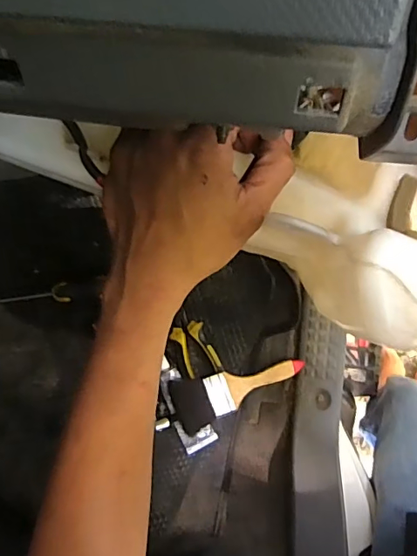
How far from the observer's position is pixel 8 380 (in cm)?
61.2

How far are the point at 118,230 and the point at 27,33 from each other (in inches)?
6.40

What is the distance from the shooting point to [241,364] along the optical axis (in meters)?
0.67

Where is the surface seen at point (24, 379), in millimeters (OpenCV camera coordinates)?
(-239, 132, 623)

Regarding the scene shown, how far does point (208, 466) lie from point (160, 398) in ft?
0.36

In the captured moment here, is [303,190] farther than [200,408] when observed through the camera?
No

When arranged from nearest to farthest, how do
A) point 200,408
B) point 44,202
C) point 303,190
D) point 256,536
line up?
point 303,190 → point 256,536 → point 200,408 → point 44,202

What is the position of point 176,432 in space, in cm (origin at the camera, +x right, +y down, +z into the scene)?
(-4.3, 20.6, 63.6)

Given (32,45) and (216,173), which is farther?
(216,173)

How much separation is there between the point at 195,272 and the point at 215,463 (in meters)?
0.41

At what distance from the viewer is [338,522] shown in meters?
0.56

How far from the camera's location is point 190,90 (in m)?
0.17

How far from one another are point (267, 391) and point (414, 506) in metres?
0.23

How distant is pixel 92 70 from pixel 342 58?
0.08 metres

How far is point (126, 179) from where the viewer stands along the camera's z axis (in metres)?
0.30

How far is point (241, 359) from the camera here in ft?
2.20

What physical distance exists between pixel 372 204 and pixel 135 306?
159 millimetres

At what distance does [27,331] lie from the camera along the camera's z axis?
26.16 inches

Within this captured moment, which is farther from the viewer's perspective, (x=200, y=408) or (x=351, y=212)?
(x=200, y=408)

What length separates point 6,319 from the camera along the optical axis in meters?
0.67

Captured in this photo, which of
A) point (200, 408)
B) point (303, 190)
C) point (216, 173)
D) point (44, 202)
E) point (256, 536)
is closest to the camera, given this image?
point (216, 173)

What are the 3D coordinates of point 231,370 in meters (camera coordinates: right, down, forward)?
(0.032, 0.128, 0.668)

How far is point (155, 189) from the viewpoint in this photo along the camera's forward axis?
0.29 metres
